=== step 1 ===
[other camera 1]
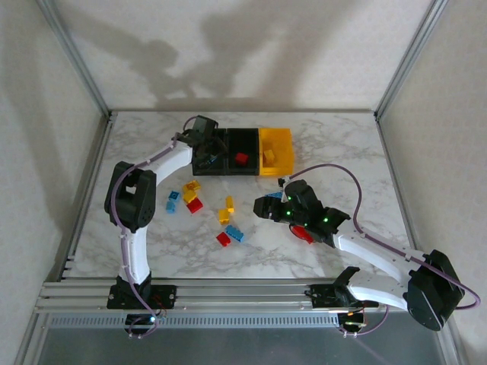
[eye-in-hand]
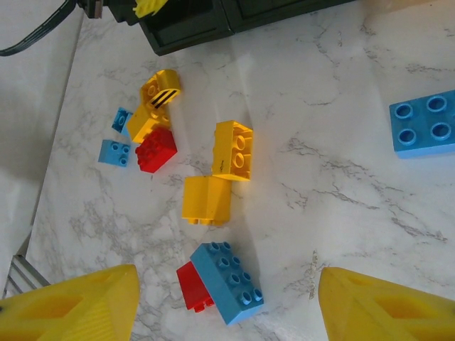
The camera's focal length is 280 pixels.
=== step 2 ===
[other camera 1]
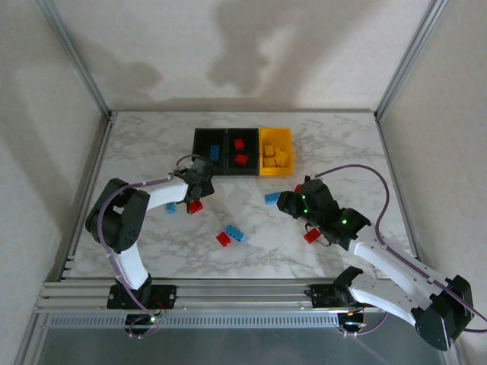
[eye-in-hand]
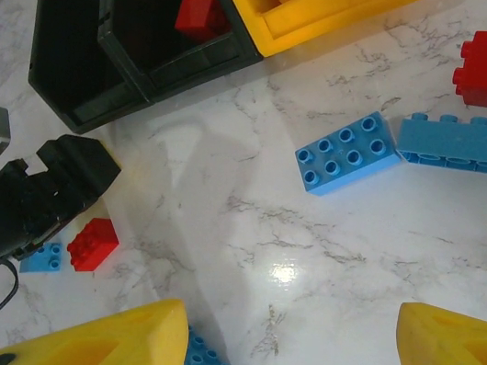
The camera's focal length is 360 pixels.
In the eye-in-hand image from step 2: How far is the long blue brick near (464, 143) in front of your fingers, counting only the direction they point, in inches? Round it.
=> 4 inches
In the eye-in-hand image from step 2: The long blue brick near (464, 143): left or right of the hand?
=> Right
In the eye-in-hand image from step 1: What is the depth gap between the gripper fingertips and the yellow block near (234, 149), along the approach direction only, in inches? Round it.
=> 6 inches
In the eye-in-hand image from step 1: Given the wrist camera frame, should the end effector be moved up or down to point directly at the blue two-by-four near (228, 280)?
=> Down
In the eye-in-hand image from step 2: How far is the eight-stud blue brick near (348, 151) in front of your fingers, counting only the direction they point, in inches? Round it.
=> 6 inches
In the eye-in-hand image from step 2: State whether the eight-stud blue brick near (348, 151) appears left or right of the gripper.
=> Right
